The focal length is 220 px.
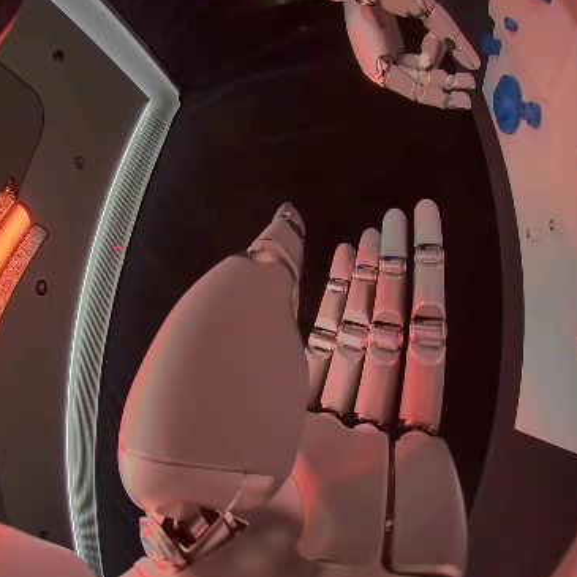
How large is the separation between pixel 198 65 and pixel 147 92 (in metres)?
0.403

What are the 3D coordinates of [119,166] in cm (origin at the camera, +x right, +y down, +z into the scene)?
(-101.8, -59.4, 97.2)

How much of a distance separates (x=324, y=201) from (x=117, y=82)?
59.02 inches

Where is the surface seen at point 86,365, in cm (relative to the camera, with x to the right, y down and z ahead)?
(-106.8, 34.0, 79.9)

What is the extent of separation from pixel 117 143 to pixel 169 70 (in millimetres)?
683

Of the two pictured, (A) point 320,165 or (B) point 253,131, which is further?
(B) point 253,131

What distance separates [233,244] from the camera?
30.39 inches

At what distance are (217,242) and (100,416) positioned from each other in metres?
1.031

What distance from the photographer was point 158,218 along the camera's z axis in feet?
3.247

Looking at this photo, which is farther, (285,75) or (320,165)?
(285,75)

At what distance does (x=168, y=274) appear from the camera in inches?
33.76

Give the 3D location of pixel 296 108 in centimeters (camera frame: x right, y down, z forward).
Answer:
(4.4, -65.7, 85.3)

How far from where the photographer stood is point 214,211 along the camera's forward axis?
2.794 feet

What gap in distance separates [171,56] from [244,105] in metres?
0.825

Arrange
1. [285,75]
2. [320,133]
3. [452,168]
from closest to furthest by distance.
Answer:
1. [452,168]
2. [320,133]
3. [285,75]

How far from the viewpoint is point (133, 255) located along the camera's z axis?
3.292ft

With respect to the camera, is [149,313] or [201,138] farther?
[201,138]

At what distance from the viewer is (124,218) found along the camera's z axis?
1015 mm

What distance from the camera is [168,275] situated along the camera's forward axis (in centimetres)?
85.4

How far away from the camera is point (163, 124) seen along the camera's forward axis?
1.215m

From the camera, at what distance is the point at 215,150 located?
0.967m

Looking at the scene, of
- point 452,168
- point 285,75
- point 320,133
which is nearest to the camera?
point 452,168

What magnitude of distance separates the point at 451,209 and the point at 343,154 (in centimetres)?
39.6
